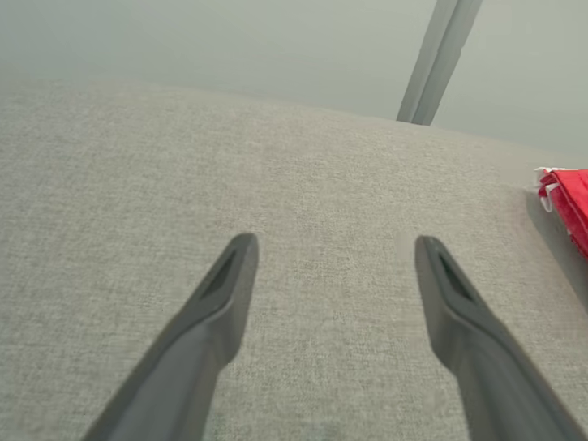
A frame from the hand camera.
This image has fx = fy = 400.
- For this photo, is point [371, 264] or point [298, 175] closer to the camera?
- Point [371, 264] is in front.
- Work out how far point [389, 36] is from the camera's viewpoint. [inches]
- About 24.7 inches.
- Determine whether point [399, 95] or point [172, 194] is closer to the camera.
- Point [172, 194], by the look of it.
- What is the depth value of point [566, 182]? [inches]
- That's 9.8 inches.
- camera to point [269, 325] distance pls
[inches]
- About 7.0 inches from the camera.
- Next, the distance between point [389, 36] and point [269, 325]. [inches]
- Close to 23.2 inches.
- Tell me the distance between point [371, 264] and point [298, 175]. [inches]
- Roughly 3.5 inches in a straight line.
- How far apart are point [399, 95] and point [172, 194] in real space, point to point? [inches]
- Just about 22.0 inches.
